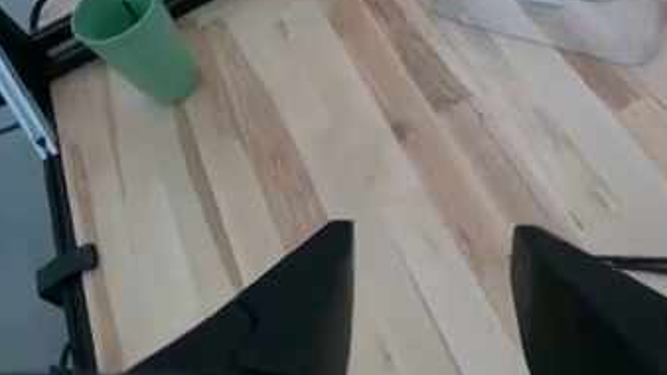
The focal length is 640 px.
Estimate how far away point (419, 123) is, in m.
0.604
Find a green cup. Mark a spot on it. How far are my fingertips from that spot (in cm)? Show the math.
Where the fingertips would meet: at (438, 249), depth ≈ 10.9 cm
Green cup: at (123, 20), depth ≈ 64.2 cm
Forward = object depth − fingertip depth = 64.2 − 10.9 = 53.3 cm
Right of the fingertips ≈ -26.4 cm
Down from the fingertips ≈ -13.9 cm
Distance = √(forward² + right² + down²) = √(53.3² + (-26.4)² + (-13.9)²) = 61.1 cm
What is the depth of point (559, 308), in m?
0.085
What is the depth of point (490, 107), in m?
0.595
